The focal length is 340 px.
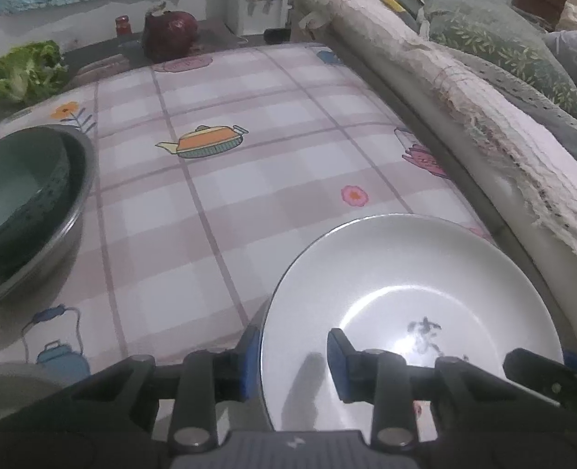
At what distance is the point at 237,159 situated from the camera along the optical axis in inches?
10.75

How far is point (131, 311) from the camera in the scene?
18.7 cm

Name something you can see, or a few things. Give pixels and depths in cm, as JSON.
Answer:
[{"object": "fringed blanket", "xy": [452, 93], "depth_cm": 30.5}, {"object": "steel bowl", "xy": [74, 218], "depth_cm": 16.9}, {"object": "green bowl", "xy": [0, 199], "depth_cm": 20.6}, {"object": "checked tablecloth", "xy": [216, 199], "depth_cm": 24.5}]

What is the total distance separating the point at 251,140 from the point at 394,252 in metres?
0.160

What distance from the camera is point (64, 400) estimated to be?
6.2cm

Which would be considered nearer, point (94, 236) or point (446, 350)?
point (446, 350)

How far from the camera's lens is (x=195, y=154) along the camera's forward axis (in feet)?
0.899

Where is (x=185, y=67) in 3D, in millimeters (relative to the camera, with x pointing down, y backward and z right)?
(-208, -378, -126)

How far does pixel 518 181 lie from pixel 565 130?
0.511 feet

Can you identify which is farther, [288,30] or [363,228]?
[288,30]

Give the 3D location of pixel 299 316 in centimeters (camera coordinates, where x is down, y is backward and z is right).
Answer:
(4.1, -16.8, 0.5)

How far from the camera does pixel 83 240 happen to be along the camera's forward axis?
0.705 feet

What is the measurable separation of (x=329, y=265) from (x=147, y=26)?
1.655 feet

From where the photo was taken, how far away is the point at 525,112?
0.324 metres

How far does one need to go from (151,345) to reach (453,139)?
32.2cm

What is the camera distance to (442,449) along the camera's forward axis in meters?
0.050

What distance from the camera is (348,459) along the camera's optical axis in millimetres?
52

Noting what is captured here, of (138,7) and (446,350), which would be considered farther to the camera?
(138,7)
